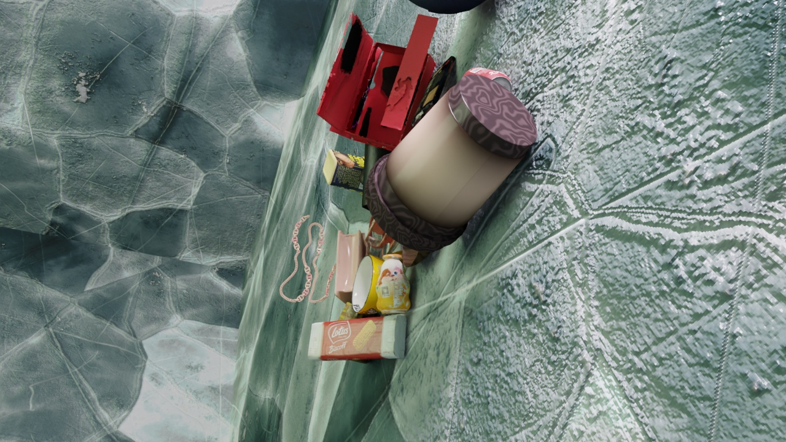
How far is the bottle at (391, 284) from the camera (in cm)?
103.4
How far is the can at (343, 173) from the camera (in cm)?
148.5
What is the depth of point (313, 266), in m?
1.204
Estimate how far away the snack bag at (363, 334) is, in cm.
107.3
